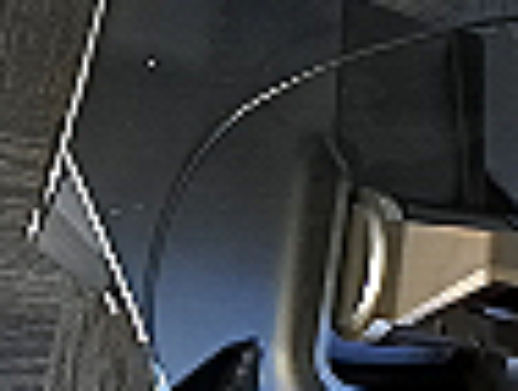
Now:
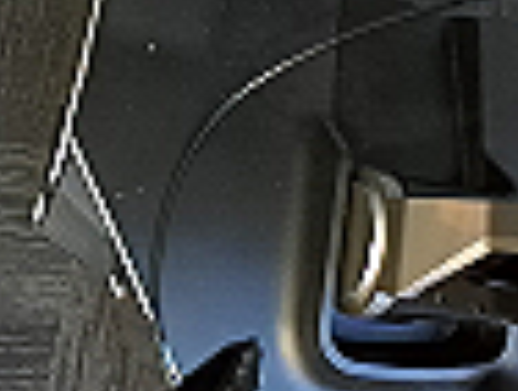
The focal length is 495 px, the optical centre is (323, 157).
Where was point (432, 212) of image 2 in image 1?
[433, 239]
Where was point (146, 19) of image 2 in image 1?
[146, 34]
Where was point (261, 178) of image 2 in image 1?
[259, 197]
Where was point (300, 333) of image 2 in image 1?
[295, 355]
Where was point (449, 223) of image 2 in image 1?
[449, 251]
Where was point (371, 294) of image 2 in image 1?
[369, 320]
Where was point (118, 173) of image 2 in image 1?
[114, 189]
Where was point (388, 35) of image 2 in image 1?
[392, 51]
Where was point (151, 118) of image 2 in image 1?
[149, 135]
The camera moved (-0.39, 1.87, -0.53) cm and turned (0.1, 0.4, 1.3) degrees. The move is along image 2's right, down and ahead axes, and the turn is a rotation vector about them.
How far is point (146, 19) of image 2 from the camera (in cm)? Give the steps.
In image 1: (146, 34)
Lens distortion: small
With the camera's turn undone = (146, 34) rotated by (-0.1, -0.4, -1.3) degrees = (139, 39)
Shift in y = 39 - 19 = 20 px
Pixels from centre = 39 - 157 = -118 px
Depth = (focal length * move down - pixels from centre * move ahead) / shift = (495 * 1.87 - (-118) * (-0.53)) / 20 = (925.65 - 62.54) / 20 = 863.11 / 20 = 43.2 cm
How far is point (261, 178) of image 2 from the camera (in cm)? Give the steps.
In image 1: (259, 197)
Lens distortion: small
With the camera's turn undone = (259, 197) rotated by (-0.1, -0.4, -1.3) degrees = (256, 199)
Shift in y = 199 - 178 = 21 px
Pixels from centre = 199 - 157 = 42 px
Depth = (focal length * move down - pixels from centre * move ahead) / shift = (495 * 1.87 - 42 * (-0.53)) / 21 = (925.65 - (-22.26)) / 21 = 947.91 / 21 = 45.1 cm
